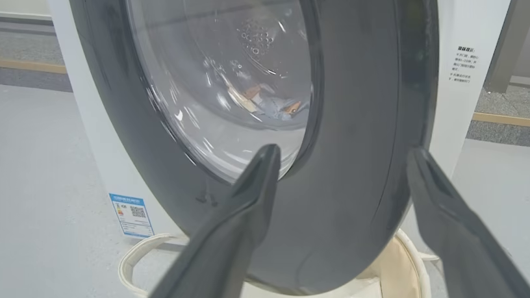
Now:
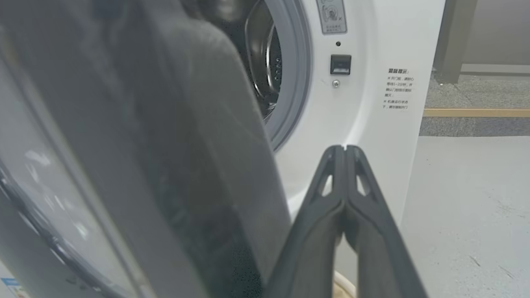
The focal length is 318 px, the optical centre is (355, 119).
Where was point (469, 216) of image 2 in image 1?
[505, 213]
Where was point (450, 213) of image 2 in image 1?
[487, 208]
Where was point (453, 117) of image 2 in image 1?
[497, 123]
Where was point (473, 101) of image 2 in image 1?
[519, 111]
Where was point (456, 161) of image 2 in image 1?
[497, 164]
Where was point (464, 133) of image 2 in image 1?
[507, 140]
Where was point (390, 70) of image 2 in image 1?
[459, 47]
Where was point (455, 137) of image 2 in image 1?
[498, 143]
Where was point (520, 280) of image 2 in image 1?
out of view
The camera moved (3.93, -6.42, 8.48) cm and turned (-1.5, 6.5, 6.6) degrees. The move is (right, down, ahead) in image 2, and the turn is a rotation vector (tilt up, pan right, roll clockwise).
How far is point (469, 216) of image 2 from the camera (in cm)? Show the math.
In image 1: (505, 213)
Lens distortion: small
With the camera's turn undone = (505, 213) rotated by (1.5, -6.5, -6.6) degrees = (471, 185)
Shift in y = 185 - 216 = -31 px
Pixels from centre = 185 - 119 = 66 px
Depth = (focal length * move down - pixels from centre * move ahead) / shift = (318 * (-6.42) - 66 * 8.48) / (-31) = (-2041.56 - 559.68) / (-31) = -2601.24 / (-31) = 83.9 cm
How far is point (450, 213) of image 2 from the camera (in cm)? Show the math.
In image 1: (487, 208)
Lens distortion: small
With the camera's turn undone = (487, 208) rotated by (1.5, -6.5, -6.6) degrees = (454, 183)
Shift in y = 183 - 213 = -30 px
Pixels from centre = 183 - 119 = 64 px
Depth = (focal length * move down - pixels from centre * move ahead) / shift = (318 * (-6.42) - 64 * 8.48) / (-30) = (-2041.56 - 542.72) / (-30) = -2584.28 / (-30) = 86.1 cm
